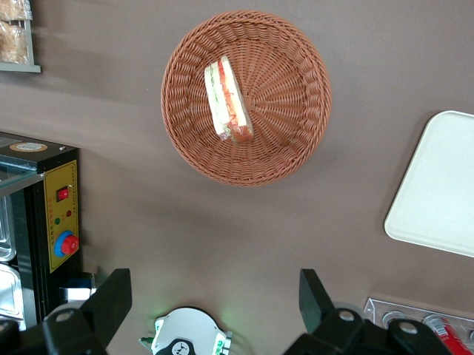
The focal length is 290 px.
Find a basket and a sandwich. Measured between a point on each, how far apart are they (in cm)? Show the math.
Basket: at (292, 97), depth ≈ 51.6 cm
Sandwich: at (228, 103), depth ≈ 44.8 cm
Offset in the image plane ≈ 11.7 cm
Depth offset = 51.6 − 44.8 = 6.8 cm
Distance = √(offset in the image plane² + depth offset²) = √(11.7² + 6.8²) = 13.5 cm
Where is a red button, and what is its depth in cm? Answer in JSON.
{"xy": [70, 245], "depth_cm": 62.5}
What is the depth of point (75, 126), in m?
0.600
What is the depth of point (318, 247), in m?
0.627
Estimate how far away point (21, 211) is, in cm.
52.2
